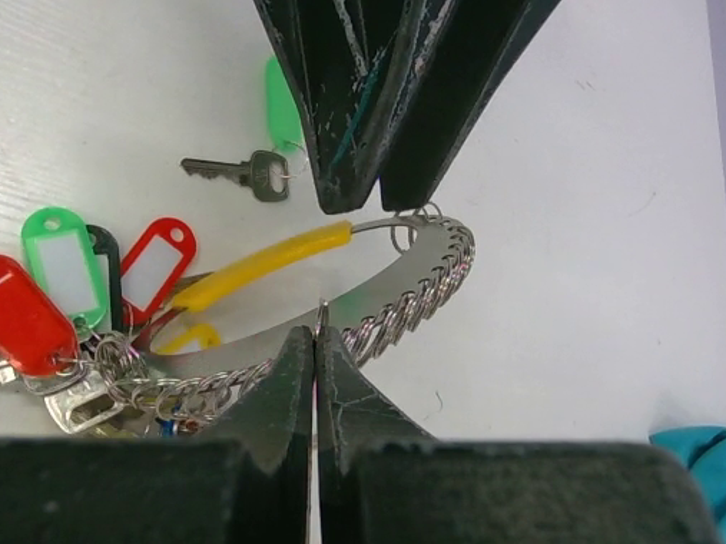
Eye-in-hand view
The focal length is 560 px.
> Someone facing the camera is told to glance toward the green-tagged key @ 63,265. With 12 o'clock straight ahead, should they glance nearer 9 o'clock or 3 o'clock?
A: 9 o'clock
B: 3 o'clock
B
> Which direction should a lid resting on the bare key @ 264,172 be shifted in the image to cover the green-tagged key @ 63,265 instead, left or right?
A: right
B: left
B
